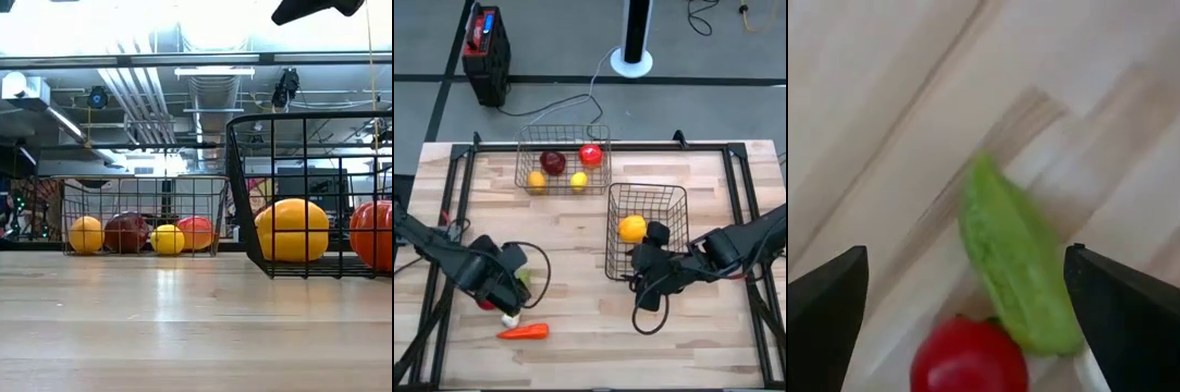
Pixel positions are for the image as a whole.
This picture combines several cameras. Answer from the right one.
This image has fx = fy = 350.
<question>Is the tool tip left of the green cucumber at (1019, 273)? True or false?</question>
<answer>True.</answer>
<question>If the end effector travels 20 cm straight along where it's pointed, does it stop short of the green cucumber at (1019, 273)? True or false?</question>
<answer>False.</answer>
